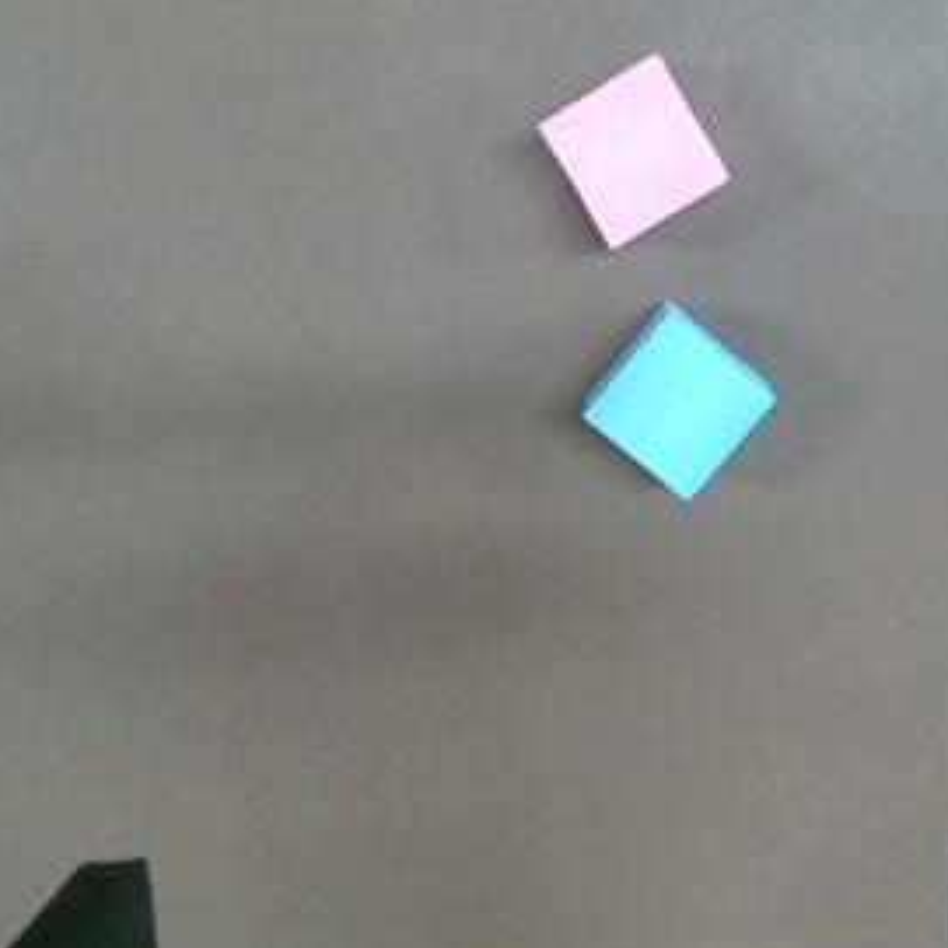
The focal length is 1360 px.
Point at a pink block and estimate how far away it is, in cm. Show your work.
Position in the image: (631, 152)
Endpoints: (598, 91), (672, 214)
Apparent size = √((672 − 598)² + (214 − 91)²) = 144 px
Physical size ≈ 6.0 cm
Distance from the camera = focal length × physical size ÷ apparent size = 1360 × 6.0 ÷ 144 = 56.7 cm
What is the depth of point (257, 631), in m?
0.669
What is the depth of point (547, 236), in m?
0.636
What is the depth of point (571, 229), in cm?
63.6
